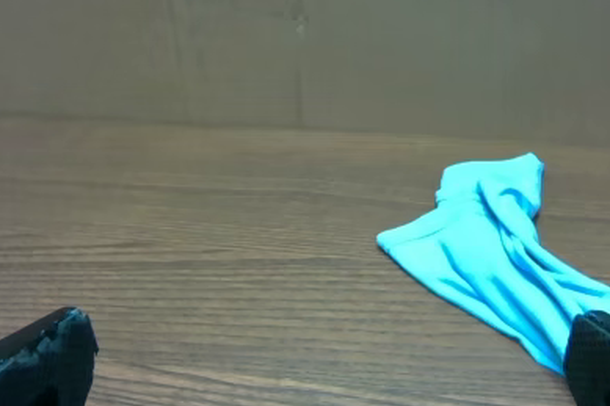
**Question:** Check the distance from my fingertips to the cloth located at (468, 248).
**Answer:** approx. 0.313 metres

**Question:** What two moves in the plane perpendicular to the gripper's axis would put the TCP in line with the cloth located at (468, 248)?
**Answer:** right by 0.104 metres / down by 0.157 metres

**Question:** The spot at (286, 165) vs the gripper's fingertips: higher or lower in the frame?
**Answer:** higher

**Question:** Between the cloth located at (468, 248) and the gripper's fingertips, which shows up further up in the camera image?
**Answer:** the cloth located at (468, 248)

